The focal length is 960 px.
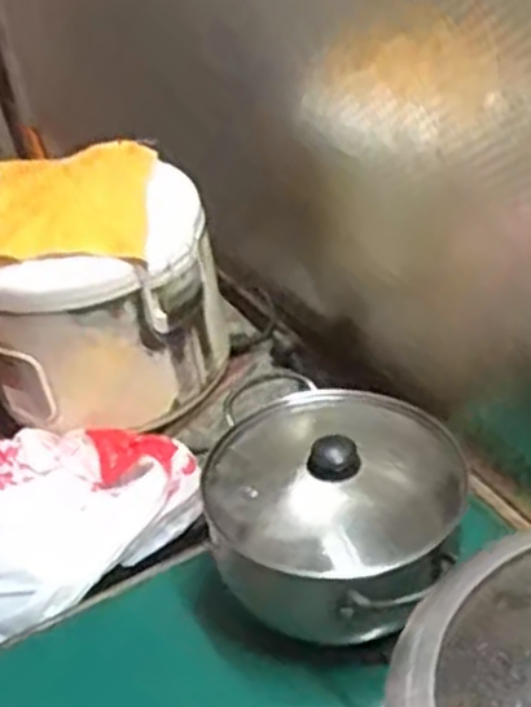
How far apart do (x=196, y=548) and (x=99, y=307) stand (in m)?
0.260

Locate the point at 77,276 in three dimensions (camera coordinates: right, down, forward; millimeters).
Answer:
(-181, -69, 973)

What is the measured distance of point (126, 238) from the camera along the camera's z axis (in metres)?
0.998

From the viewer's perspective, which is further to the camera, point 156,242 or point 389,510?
point 156,242

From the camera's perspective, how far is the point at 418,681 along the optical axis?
0.459m

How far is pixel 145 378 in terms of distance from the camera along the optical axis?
1060 millimetres

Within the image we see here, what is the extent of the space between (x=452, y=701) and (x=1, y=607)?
1.920 feet

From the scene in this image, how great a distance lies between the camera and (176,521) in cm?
97.7

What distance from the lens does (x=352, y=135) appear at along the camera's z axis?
1010 millimetres

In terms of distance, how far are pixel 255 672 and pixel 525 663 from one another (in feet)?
1.360

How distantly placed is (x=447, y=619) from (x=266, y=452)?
1.280ft

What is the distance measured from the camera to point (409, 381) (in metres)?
1.229

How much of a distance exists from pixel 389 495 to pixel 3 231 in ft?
1.523

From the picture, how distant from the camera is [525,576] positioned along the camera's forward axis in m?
0.497

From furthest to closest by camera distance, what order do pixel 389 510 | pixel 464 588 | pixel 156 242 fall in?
pixel 156 242 → pixel 389 510 → pixel 464 588

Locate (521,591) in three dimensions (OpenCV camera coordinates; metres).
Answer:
(0.134, 0.125, 0.486)

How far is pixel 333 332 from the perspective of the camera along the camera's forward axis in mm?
1218

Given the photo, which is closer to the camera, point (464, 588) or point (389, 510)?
point (464, 588)

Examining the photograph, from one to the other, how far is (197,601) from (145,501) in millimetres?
125

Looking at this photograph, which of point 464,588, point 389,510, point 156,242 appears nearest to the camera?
point 464,588

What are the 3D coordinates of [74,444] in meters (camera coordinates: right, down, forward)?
(-0.204, 0.102, 1.052)

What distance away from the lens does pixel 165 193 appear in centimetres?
103.3
